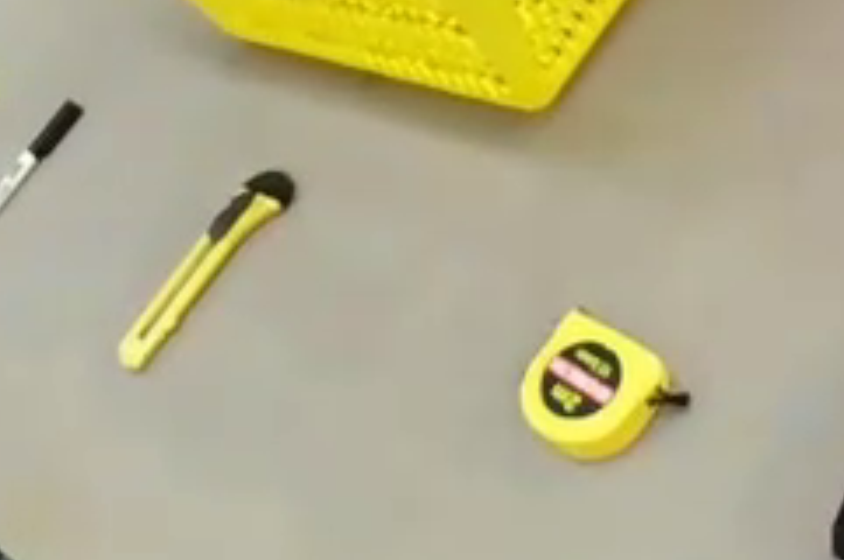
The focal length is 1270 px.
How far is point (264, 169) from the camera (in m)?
0.760
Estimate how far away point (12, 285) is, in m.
0.810
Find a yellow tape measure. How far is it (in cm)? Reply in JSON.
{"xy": [600, 383], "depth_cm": 55.6}
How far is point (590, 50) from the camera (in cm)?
69.5
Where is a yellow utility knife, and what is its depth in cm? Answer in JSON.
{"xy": [264, 197], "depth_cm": 72.9}
